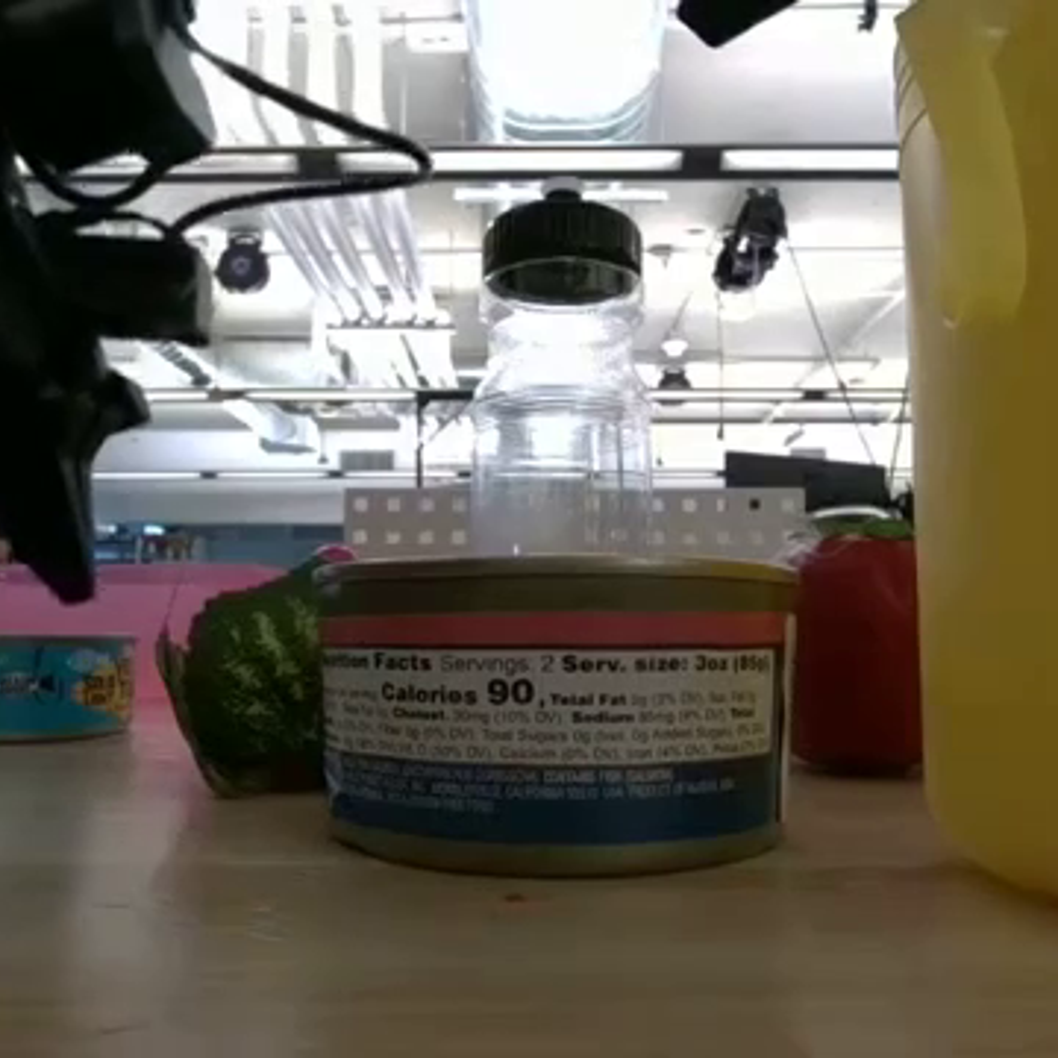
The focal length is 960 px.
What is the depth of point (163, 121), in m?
0.35
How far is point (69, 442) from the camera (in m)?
0.35
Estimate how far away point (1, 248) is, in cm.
34.5
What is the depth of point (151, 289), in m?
0.35
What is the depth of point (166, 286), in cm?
35.0
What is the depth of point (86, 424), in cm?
37.5
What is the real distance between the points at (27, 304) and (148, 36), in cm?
10.1
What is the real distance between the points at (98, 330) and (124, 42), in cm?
10.5
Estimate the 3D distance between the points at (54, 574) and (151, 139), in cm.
16.7
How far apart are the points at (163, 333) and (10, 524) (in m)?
0.09
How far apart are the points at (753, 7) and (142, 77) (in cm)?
22.1
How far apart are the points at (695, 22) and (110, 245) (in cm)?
22.5
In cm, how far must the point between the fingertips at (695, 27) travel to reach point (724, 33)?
1.2
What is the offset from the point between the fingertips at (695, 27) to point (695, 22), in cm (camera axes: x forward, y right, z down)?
-1.2, -0.2, 0.4
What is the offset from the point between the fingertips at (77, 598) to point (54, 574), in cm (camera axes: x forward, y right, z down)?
-0.9, -0.5, -0.9
